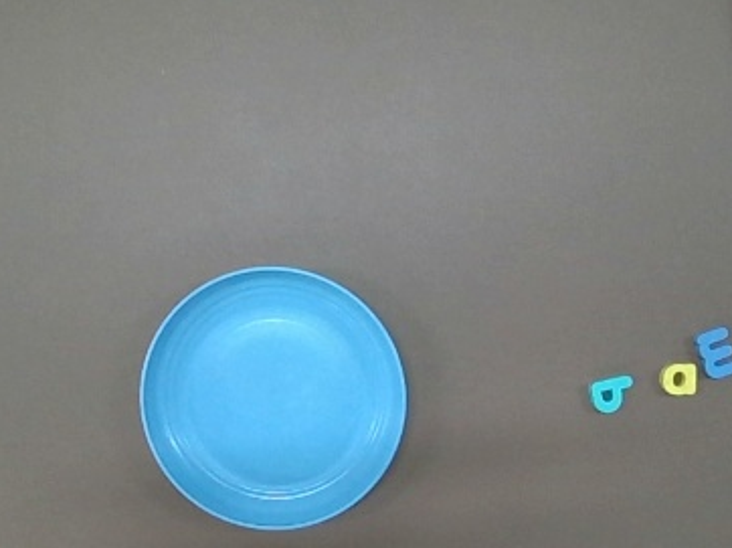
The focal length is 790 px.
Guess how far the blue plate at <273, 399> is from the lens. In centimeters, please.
~58.9 centimeters

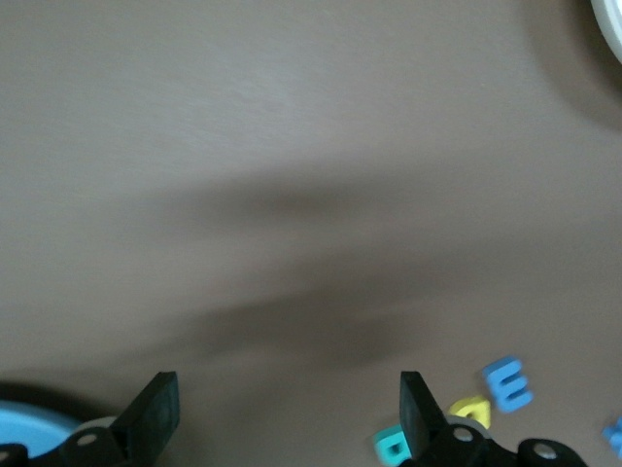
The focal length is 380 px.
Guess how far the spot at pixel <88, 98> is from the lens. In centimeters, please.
~19.6 centimeters

